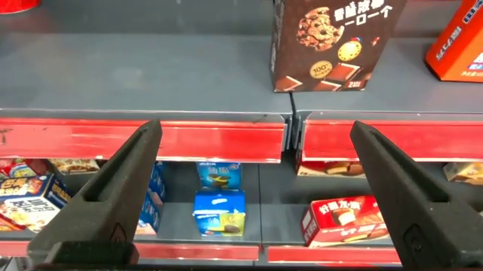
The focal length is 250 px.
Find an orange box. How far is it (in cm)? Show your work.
Location: (455, 53)
Edge pixels: (454, 15), (454, 80)
Span in pixels = 80 - 15 = 65 px
Physical span ≈ 6.1 cm
Distance = focal length · physical span / span in pixels = 250 · 6.1 / 65 = 23.5 cm
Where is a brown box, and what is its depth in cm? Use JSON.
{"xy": [330, 36], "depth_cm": 19.3}
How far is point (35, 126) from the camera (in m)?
0.226
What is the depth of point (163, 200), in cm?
58.9
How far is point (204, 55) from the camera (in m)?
0.286
